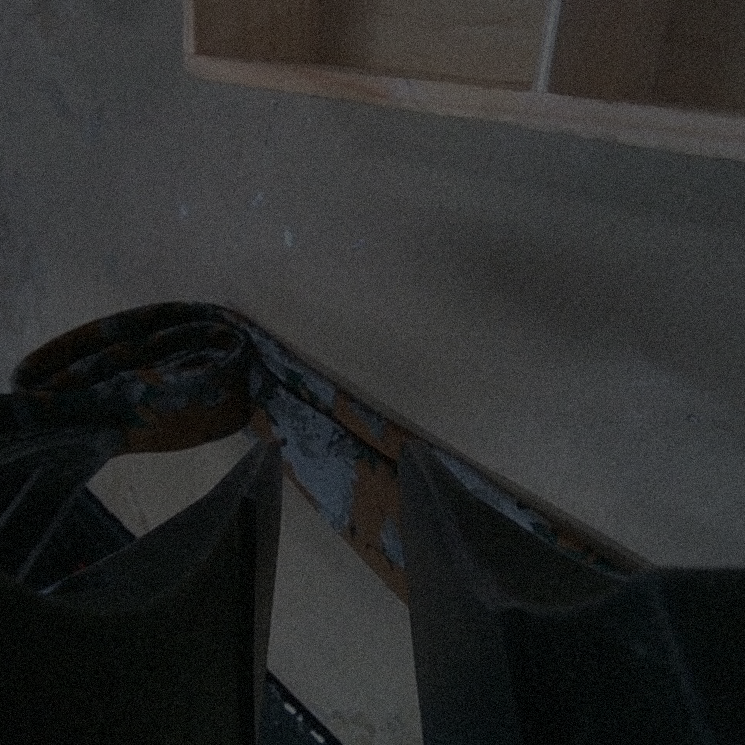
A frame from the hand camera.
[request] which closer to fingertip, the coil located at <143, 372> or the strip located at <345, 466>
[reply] My pick is the strip.
